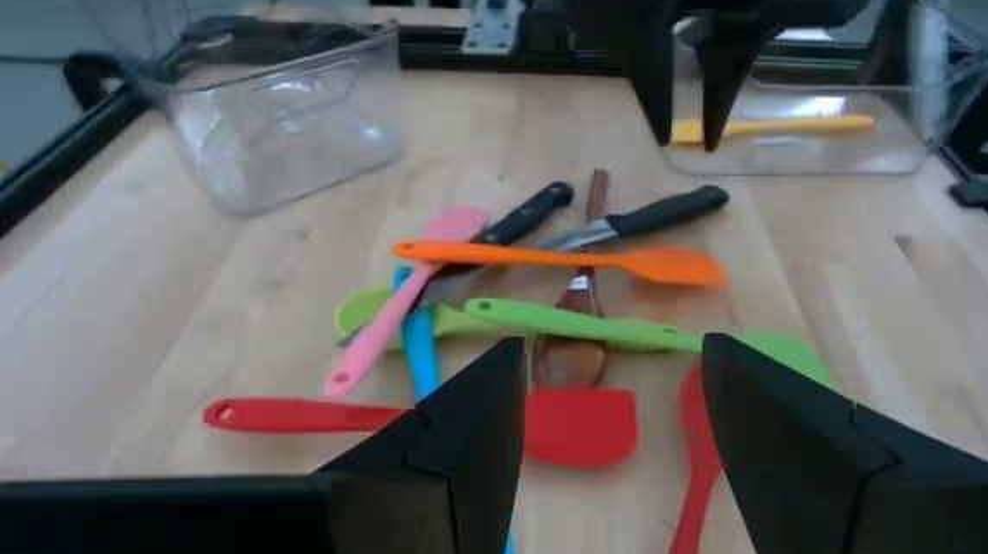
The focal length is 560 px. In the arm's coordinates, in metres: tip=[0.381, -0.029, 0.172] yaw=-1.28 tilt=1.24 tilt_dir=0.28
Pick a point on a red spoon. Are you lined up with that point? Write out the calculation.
Red spoon: at (688, 394)
Spot straight below the gripper: below the picture
Error right in the picture ≈ 0.063 m
Error up in the picture ≈ 0.104 m
Picture right, in the arm's axes = (cos(yaw), sin(yaw)) = (cos(-1.28), sin(-1.28)) = (0.287, -0.958)
Picture up, in the arm's axes = (-sin(yaw), cos(yaw)) = (0.958, 0.287)
Move = error right × picture right + error up × picture up = 0.063 × (0.287, -0.958) + 0.104 × (0.958, 0.287) = (0.118, -0.031) m
New position = tip + move = (0.381, -0.029) + (0.118, -0.031) = (0.499, -0.060) m
Length of the move = √(0.118² + (-0.031)²) = 0.122 m
Lined up (within 0.02 m)? 0.122 ≥ 0.02, so no
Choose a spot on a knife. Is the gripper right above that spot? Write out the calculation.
Knife: at (455, 277)
Spot straight below the gripper: below the picture
Error right in the picture ≈ -0.067 m
Error up in the picture ≈ 0.181 m
Picture right, in the arm's axes = (cos(yaw), sin(yaw)) = (cos(-1.28), sin(-1.28)) = (0.287, -0.958)
Picture up, in the arm's axes = (-sin(yaw), cos(yaw)) = (0.958, 0.287)
Move = error right × picture right + error up × picture up = -0.067 × (0.287, -0.958) + 0.181 × (0.958, 0.287) = (0.154, 0.116) m
New position = tip + move = (0.381, -0.029) + (0.154, 0.116) = (0.535, 0.087) m
Length of the move = √(0.154² + 0.116²) = 0.193 m
Lined up (within 0.02 m)? 0.193 ≥ 0.02, so no
